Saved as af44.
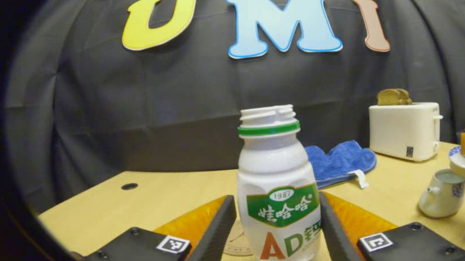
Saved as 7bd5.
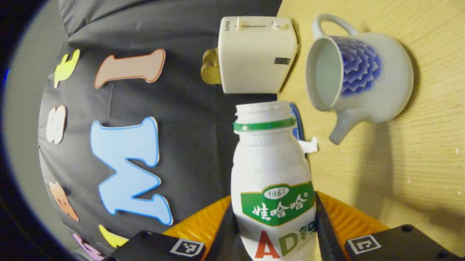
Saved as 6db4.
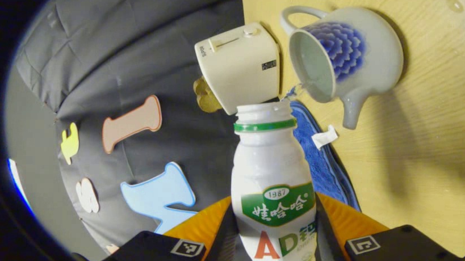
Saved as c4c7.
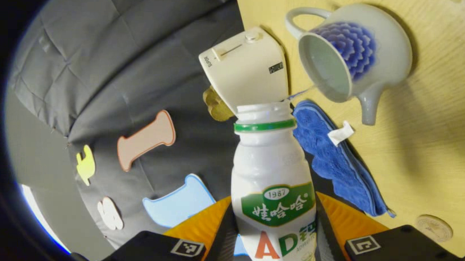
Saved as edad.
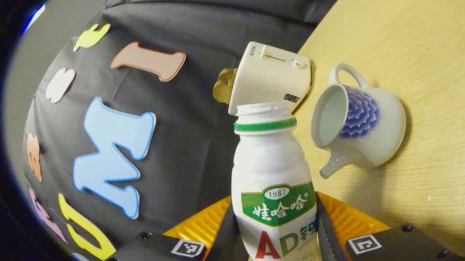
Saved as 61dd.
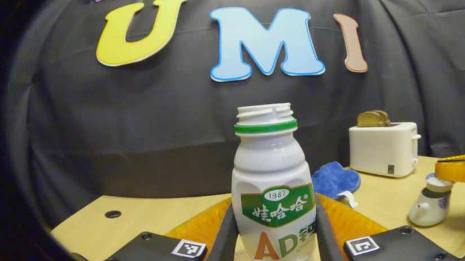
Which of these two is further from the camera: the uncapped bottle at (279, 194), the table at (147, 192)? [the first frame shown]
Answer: the table
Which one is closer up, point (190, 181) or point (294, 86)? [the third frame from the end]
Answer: point (294, 86)
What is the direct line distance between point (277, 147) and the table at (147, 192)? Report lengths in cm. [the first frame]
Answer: 45 cm
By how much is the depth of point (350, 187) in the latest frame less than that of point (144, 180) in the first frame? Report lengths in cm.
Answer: 18 cm
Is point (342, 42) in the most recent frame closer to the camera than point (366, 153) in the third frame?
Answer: no
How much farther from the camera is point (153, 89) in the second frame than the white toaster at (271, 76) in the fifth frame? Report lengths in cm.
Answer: 16 cm
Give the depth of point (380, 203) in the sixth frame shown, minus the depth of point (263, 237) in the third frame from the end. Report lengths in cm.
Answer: 14 cm
